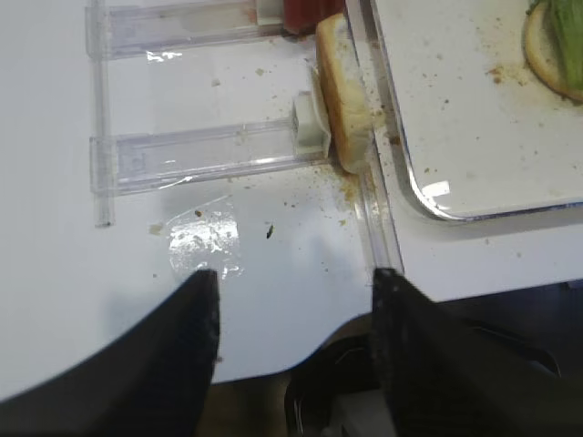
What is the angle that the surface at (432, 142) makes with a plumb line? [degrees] about 89 deg
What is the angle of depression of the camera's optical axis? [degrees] about 77 deg
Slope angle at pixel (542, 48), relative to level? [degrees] about 27 deg
